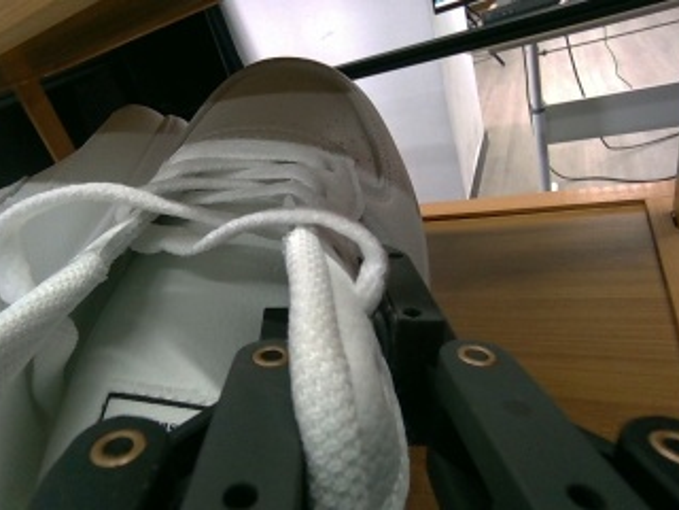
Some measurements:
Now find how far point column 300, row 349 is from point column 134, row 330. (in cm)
About 6.9 cm

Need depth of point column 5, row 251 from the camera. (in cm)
About 12.2 cm

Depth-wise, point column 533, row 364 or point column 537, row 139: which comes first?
Point column 533, row 364

